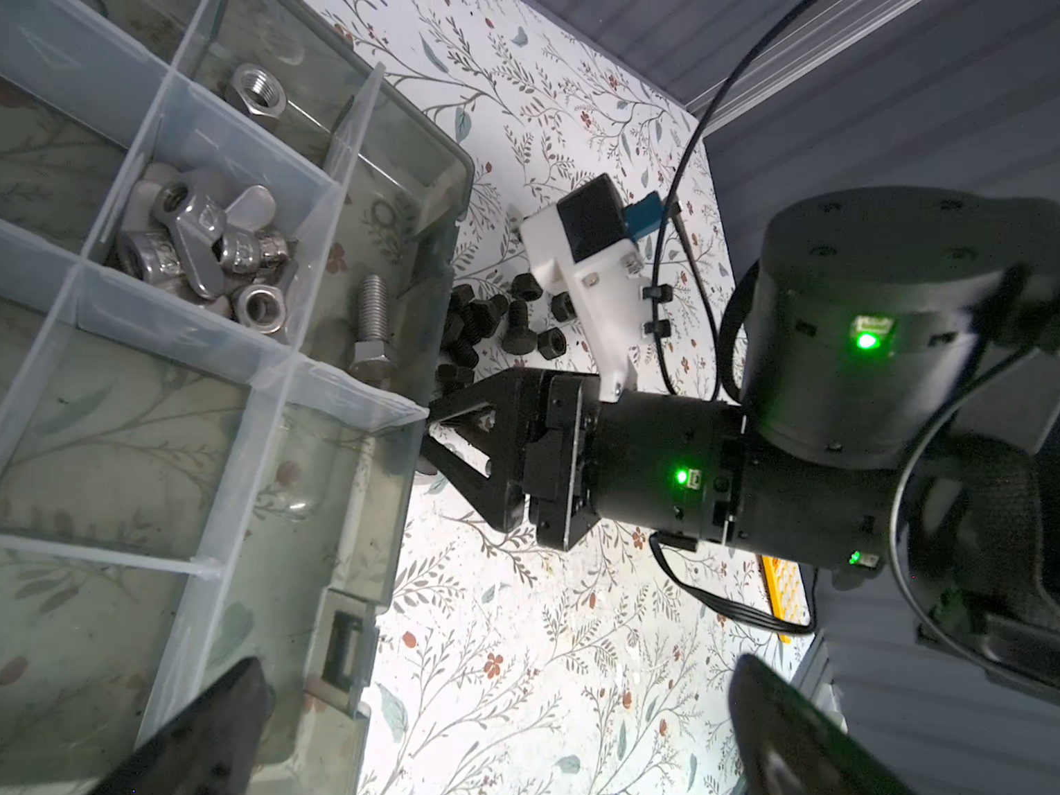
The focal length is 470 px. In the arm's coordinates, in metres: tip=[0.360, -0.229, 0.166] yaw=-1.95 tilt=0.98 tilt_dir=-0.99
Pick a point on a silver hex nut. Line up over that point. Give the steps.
Silver hex nut: at (258, 91)
Spot straight below the gripper: (266, 622)
Offset right in the picture: about -0.038 m
Offset up in the picture: about 0.229 m
Picture right, in the arm's axes = (cos(yaw), sin(yaw)) = (cos(-1.95), sin(-1.95)) = (-0.370, -0.929)
Picture up, in the arm's axes = (-sin(yaw), cos(yaw)) = (0.929, -0.370)
Move = offset right * picture right + offset up * picture up = -0.038 * (-0.370, -0.929) + 0.229 * (0.929, -0.370) = (0.227, -0.049) m
Goal = tip + move = (0.360, -0.229) + (0.227, -0.049) = (0.587, -0.278) m
Distance to move = sqrt(0.227^2 + (-0.049)^2) = 0.232 m
Lined up already (within 0.02 m)? 0.232 >= 0.02, so no
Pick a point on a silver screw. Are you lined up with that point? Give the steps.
Silver screw: at (371, 324)
Spot straight below the gripper: (266, 622)
Offset right in the picture: about 0.029 m
Offset up in the picture: about 0.133 m
Picture right, in the arm's axes = (cos(yaw), sin(yaw)) = (cos(-1.95), sin(-1.95)) = (-0.370, -0.929)
Picture up, in the arm's axes = (-sin(yaw), cos(yaw)) = (0.929, -0.370)
Move = offset right * picture right + offset up * picture up = 0.029 * (-0.370, -0.929) + 0.133 * (0.929, -0.370) = (0.113, -0.076) m
Goal = tip + move = (0.360, -0.229) + (0.113, -0.076) = (0.473, -0.305) m
Distance to move = sqrt(0.113^2 + (-0.076)^2) = 0.136 m
Lined up (within 0.02 m)? 0.136 >= 0.02, so no
